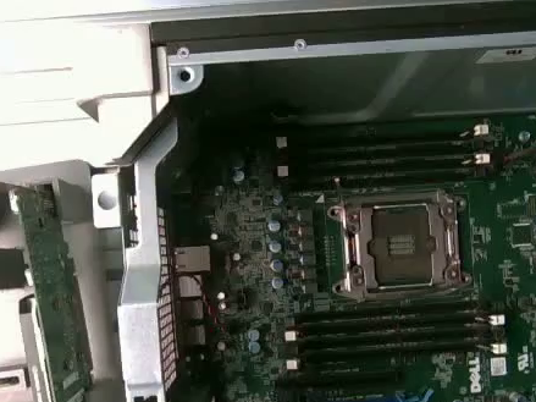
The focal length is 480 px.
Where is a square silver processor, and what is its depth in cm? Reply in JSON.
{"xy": [399, 238], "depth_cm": 35.2}
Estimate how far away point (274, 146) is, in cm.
34.7
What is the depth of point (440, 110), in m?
0.34
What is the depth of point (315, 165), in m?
0.35
